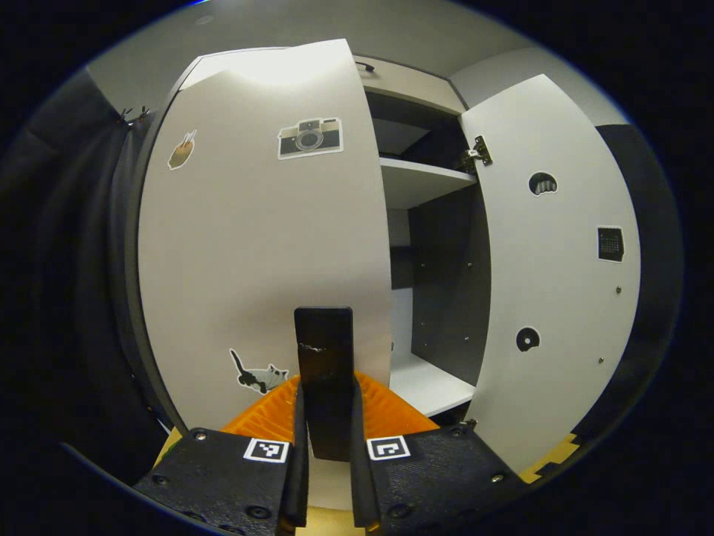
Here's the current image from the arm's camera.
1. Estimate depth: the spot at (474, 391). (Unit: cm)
Its depth is about 35.9cm.
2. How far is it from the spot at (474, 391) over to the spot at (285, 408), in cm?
approx 41.9cm
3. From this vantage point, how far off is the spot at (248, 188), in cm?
Close to 14.6cm.
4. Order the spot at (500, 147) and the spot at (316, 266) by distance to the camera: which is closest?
The spot at (316, 266) is the nearer one.
